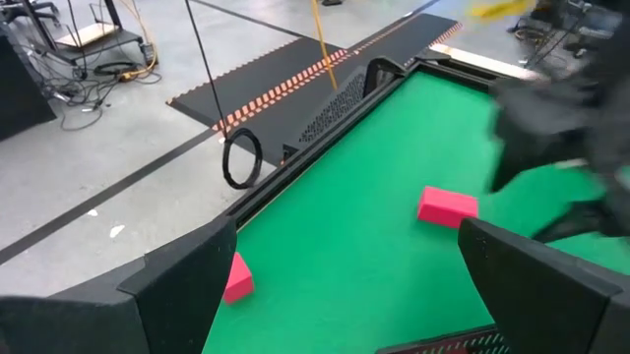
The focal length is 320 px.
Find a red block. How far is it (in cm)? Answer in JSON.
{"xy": [447, 206], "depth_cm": 36.0}
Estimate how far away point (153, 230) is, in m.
1.369
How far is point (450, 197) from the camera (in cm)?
37.0
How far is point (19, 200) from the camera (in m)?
1.468
